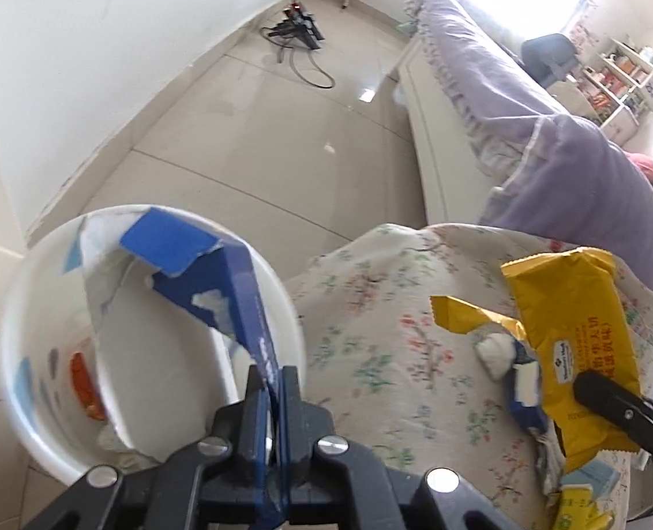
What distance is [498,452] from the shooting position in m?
0.24

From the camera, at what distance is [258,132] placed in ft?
2.68

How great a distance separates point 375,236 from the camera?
1.198ft

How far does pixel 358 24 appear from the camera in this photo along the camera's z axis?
198.2 cm

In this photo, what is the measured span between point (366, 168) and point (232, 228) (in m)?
0.47

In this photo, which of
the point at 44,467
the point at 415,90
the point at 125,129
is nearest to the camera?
the point at 44,467

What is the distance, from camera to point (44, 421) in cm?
15.0

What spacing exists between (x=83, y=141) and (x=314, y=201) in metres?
0.49

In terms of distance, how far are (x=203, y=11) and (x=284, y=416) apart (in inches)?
33.77

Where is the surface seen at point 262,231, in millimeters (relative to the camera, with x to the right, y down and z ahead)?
(-120, -64, 658)

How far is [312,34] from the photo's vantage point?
4.233ft

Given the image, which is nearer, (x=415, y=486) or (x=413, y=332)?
(x=415, y=486)

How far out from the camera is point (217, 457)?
0.220 feet

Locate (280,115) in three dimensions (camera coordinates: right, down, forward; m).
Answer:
(-0.114, -0.408, 0.903)

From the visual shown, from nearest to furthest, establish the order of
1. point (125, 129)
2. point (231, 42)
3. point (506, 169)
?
point (506, 169)
point (125, 129)
point (231, 42)

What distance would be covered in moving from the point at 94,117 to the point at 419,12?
4.556 feet

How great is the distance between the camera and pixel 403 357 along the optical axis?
0.24m

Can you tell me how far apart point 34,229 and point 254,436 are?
48.3 centimetres

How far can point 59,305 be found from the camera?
20.1cm

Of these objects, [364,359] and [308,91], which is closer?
[364,359]

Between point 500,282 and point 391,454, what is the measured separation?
0.769ft

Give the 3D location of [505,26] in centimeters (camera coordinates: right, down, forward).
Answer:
(139.5, -176.5, 195.0)

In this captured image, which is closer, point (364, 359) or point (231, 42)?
point (364, 359)
